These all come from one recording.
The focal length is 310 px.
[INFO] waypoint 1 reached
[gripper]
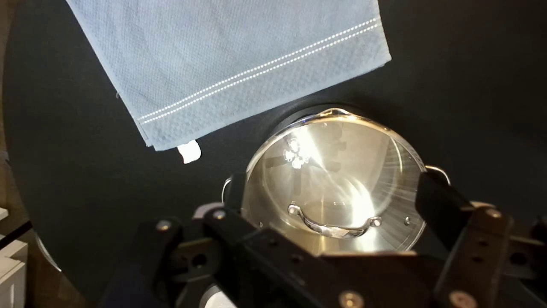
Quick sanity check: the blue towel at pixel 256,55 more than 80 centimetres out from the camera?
No.

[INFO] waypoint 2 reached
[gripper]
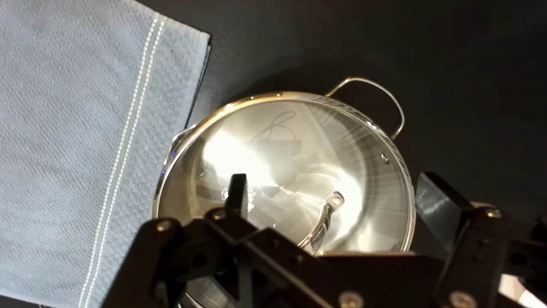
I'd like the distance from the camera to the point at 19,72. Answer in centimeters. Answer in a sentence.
The point at 19,72 has a depth from the camera of 36.5 centimetres.

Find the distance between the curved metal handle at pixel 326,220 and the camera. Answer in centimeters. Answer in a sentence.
The curved metal handle at pixel 326,220 is at a depth of 26.9 centimetres.

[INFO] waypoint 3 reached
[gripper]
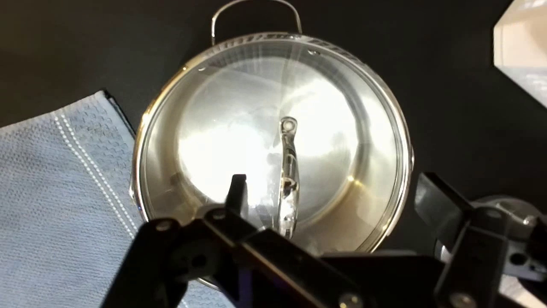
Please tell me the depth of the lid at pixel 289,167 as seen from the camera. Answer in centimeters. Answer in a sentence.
From where the picture was taken, the lid at pixel 289,167 is about 24.1 centimetres away.

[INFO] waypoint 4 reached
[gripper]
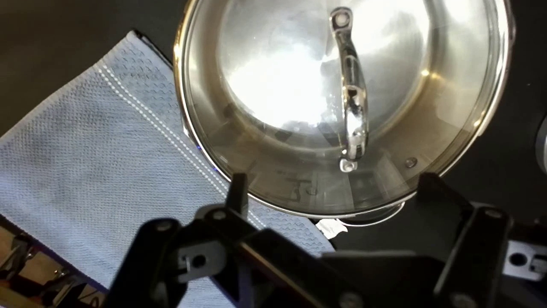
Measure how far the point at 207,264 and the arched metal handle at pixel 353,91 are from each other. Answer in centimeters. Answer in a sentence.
From the point at 207,264 to the arched metal handle at pixel 353,91 it is 13.7 centimetres.

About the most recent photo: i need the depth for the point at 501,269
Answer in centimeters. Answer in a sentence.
In camera coordinates, the point at 501,269 has a depth of 8.3 centimetres.

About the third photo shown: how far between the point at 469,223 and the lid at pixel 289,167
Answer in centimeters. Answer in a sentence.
In the real scene, the point at 469,223 and the lid at pixel 289,167 are separated by 14.2 centimetres, point to point.

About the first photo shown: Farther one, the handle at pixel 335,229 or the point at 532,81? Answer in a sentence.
Of the handle at pixel 335,229 and the point at 532,81, the more distant from the viewpoint is the handle at pixel 335,229.

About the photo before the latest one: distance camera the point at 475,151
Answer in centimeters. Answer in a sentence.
The range from the camera to the point at 475,151 is 43.8 centimetres.

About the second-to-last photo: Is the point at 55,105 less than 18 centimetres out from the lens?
No.

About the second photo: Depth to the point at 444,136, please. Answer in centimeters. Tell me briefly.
The point at 444,136 is at a depth of 41.5 centimetres.

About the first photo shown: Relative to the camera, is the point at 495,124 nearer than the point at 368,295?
No.

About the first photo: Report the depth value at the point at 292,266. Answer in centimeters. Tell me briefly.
The point at 292,266 sits 8.3 centimetres from the camera.

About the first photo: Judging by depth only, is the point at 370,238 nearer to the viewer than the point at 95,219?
Yes.

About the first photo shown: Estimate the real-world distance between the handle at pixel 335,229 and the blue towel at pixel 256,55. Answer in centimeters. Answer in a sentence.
Measured in 3D, the distance from the handle at pixel 335,229 to the blue towel at pixel 256,55 is 33.4 centimetres.

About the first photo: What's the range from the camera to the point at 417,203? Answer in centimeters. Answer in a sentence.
The distance between the camera and the point at 417,203 comes out to 16.3 centimetres.

